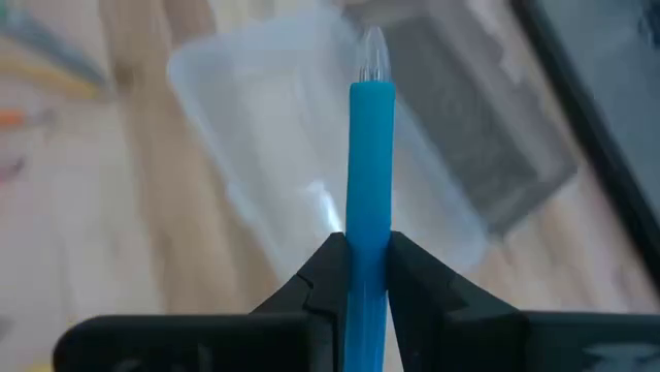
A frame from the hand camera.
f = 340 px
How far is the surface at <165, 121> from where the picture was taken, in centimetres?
23.2 centimetres
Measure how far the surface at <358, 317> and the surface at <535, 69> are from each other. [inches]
14.8 inches
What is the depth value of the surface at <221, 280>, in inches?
8.4 inches
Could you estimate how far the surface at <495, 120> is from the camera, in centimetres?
31.2 centimetres
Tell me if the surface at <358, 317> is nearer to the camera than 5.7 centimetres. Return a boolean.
false
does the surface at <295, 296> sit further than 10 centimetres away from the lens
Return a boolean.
false
